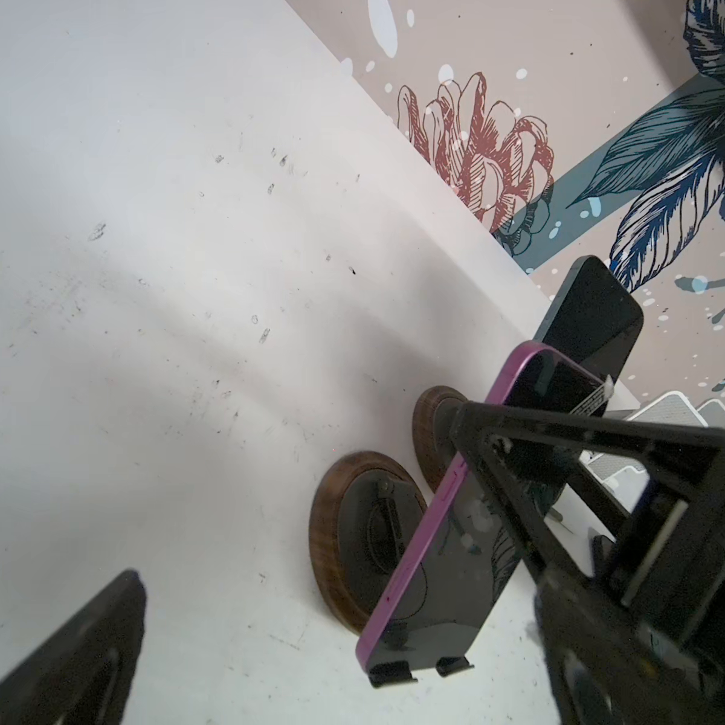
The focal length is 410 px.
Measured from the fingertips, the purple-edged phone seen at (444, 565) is 97 mm away.
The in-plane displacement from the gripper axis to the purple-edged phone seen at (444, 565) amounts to 47 mm to the right and 65 mm down.
